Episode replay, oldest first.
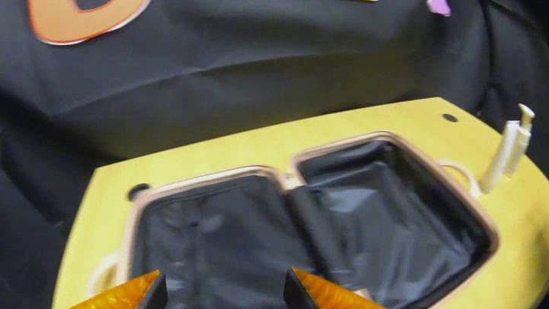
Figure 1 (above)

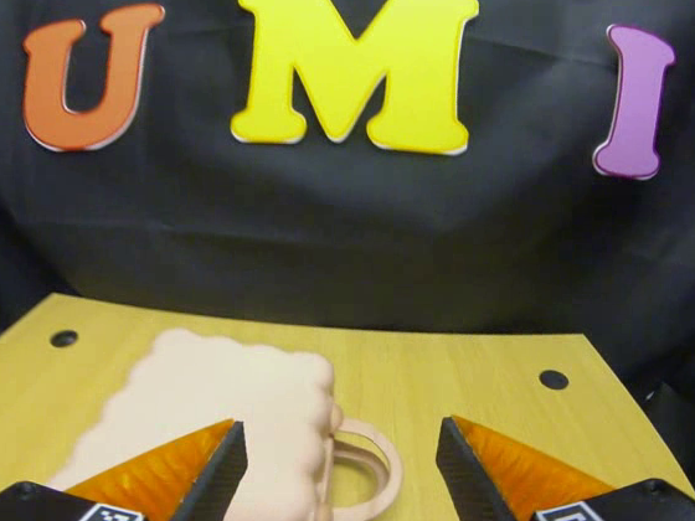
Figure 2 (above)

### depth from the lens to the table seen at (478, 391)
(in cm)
It's about 51.7 cm away.

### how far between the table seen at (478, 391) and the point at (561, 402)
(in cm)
I get 13.1 cm.

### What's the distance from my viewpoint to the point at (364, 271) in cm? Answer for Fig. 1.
Estimated at 25.6 cm.

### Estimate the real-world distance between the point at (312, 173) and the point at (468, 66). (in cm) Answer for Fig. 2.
Around 27.9 cm.

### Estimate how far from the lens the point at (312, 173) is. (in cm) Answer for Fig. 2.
That's 54.6 cm.

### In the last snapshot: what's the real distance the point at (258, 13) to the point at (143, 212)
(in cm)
My estimate is 39.6 cm.

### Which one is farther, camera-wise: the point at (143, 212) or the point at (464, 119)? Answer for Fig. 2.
I think the point at (143, 212).

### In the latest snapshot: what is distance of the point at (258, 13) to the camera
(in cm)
The camera is 45.0 cm from the point at (258, 13).

